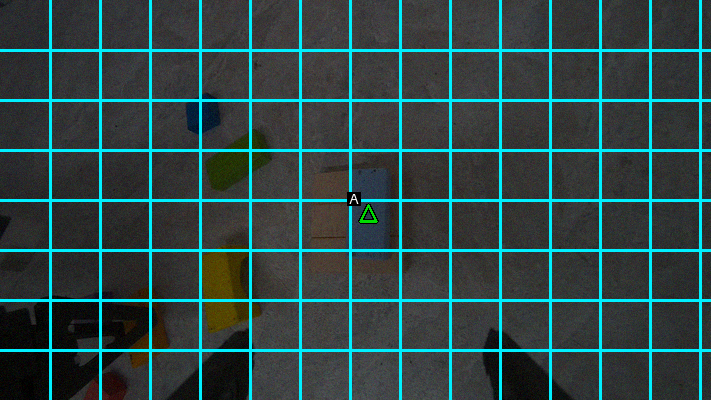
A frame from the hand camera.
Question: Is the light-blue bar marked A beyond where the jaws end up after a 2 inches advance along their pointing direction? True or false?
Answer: True.

